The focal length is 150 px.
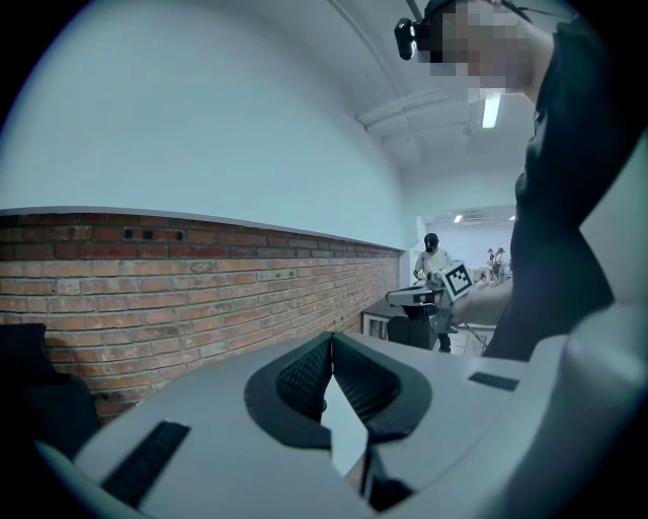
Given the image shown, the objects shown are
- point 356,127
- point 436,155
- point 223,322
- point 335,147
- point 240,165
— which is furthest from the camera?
point 436,155

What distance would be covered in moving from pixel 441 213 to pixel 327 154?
2.486 m

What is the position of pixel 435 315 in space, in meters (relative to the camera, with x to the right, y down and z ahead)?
(0.256, 0.130, 0.295)

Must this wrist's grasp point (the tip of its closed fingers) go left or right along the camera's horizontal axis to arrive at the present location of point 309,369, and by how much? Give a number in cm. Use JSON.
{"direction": "left", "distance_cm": 1.7}

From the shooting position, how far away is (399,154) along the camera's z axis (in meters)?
2.164

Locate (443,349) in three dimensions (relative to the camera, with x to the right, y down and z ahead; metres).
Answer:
(1.482, 1.116, 1.451)

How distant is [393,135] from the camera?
1.753 meters

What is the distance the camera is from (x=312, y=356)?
3.26 inches

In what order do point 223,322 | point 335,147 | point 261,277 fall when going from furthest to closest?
point 335,147
point 261,277
point 223,322

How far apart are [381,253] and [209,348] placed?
6.380ft

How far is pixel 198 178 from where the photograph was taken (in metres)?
0.377

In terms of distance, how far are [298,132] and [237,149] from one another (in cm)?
39.9

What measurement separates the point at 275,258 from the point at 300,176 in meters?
0.438

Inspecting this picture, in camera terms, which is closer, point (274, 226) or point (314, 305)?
point (274, 226)

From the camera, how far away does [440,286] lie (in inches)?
11.08

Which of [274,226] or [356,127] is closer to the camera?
[274,226]

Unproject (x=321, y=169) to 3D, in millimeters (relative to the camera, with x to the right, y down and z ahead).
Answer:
(-19, -534, 832)

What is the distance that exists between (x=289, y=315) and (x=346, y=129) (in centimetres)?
152.3

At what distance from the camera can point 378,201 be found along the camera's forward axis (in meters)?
1.529

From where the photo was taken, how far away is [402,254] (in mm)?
2643

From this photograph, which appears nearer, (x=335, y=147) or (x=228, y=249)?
(x=228, y=249)

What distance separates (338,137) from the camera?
0.982 meters

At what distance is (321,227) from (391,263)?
1.814m

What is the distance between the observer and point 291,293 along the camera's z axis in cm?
84.3

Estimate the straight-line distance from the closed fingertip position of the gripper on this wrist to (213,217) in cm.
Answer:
54.9

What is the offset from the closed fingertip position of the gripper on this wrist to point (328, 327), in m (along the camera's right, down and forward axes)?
(0.022, 0.461, 0.982)

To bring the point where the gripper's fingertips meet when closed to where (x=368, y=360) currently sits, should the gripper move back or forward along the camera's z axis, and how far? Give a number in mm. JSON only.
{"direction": "back", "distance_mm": 38}
